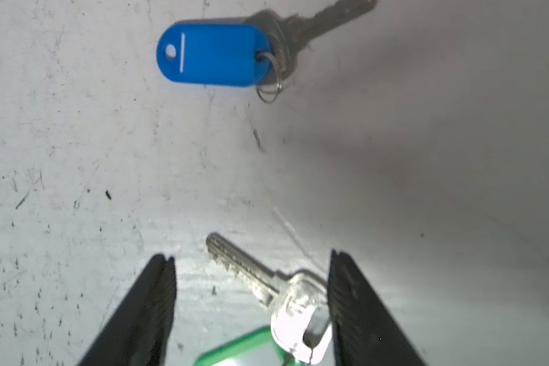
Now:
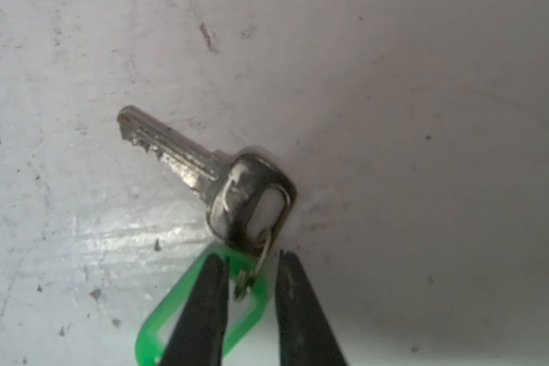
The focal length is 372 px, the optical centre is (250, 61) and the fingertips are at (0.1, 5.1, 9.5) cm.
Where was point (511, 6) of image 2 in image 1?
[489, 142]
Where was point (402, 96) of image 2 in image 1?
[402, 201]
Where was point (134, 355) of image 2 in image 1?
out of view
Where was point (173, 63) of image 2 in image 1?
[233, 155]
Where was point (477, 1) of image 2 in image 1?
[461, 135]
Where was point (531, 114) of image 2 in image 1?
[508, 230]
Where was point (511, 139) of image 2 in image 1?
[492, 248]
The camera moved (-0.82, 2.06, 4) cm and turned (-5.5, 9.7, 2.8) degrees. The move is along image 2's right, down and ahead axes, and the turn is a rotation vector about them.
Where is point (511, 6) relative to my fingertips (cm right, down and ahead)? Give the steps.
Same point in image 1: (489, 142)
Lens distortion: small
Without the rotation = (489, 142) rotated by (5.5, -9.7, -2.8) degrees = (408, 91)
Parallax in x = 408 − 511 = -103 px
Pixels from centre = 408 − 250 = 158 px
Depth = (focal length × move right − pixels from centre × move ahead) ÷ parallax = (372 × (-0.82) − 158 × 4) ÷ (-103) = (-305.04 − 632) ÷ (-103) = -937.04 ÷ (-103) = 9.1 cm
Right of the camera = (x − centre x) × depth ÷ focal length = (511 − 250) × 9.1 ÷ 372 = 6.4 cm
Down from the camera = (y − centre y) × depth ÷ focal length = (6 − 61) × 9.1 ÷ 372 = -1.3 cm
From the fingertips = (right, down, depth) − fingertips = (6.4, -1.3, 9.1) − (0.1, 5.1, 9.5) = (6.3, -6.4, -0.4) cm
Would the fingertips close on that exact spot? no
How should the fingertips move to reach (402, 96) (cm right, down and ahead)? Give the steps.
Same point in image 1: (402, 201)
Lens distortion: small
Without the rotation = (402, 201) rotated by (5.5, -9.7, -2.8) degrees = (335, 150)
Parallax in x = 335 − 402 = -67 px
Pixels from centre = 335 − 250 = 85 px
Depth = (focal length × move right − pixels from centre × move ahead) ÷ parallax = (372 × (-0.82) − 85 × 4) ÷ (-67) = (-305.04 − 340) ÷ (-67) = -645.04 ÷ (-67) = 9.6 cm
Right of the camera = (x − centre x) × depth ÷ focal length = (402 − 250) × 9.6 ÷ 372 = 3.9 cm
Down from the camera = (y − centre y) × depth ÷ focal length = (96 − 61) × 9.6 ÷ 372 = 0.9 cm
From the fingertips = (right, down, depth) − fingertips = (3.9, 0.9, 9.6) − (0.1, 5.1, 9.5) = (3.8, -4.2, 0.1) cm
Would the fingertips close on that exact spot? no
